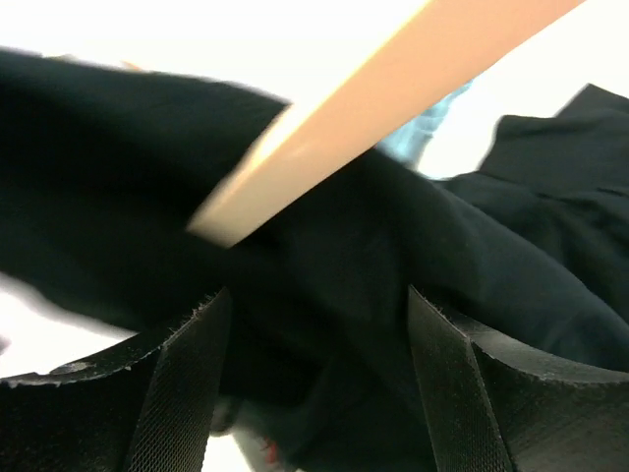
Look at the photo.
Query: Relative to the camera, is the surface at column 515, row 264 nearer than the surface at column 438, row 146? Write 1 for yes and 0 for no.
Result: 1
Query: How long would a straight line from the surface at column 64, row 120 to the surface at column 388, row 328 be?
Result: ~13 cm
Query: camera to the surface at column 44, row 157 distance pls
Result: ~13 cm
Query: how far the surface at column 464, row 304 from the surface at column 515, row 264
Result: ~3 cm
